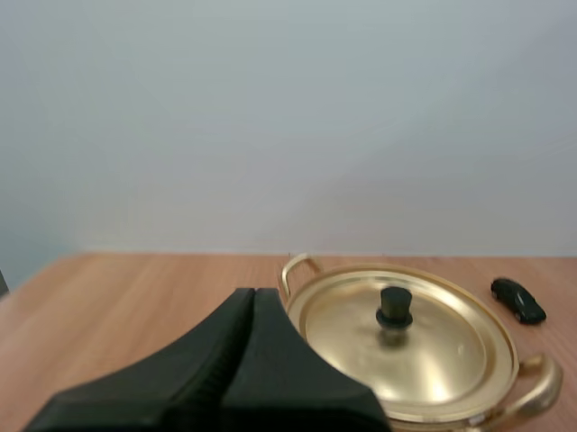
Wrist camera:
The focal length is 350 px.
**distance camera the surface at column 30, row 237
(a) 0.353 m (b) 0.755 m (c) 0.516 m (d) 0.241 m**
c

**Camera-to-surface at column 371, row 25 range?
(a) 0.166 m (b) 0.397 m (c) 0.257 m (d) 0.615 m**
b

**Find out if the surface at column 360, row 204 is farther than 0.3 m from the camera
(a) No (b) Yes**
b

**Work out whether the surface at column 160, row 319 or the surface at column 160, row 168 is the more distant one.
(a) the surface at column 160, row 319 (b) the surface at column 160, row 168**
b

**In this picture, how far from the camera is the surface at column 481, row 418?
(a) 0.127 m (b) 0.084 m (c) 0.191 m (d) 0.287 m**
c

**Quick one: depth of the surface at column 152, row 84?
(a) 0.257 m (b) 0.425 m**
b

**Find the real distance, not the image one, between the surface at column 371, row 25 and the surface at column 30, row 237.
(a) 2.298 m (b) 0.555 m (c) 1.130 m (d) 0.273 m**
b

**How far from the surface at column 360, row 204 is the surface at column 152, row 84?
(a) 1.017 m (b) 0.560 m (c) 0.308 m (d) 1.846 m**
c

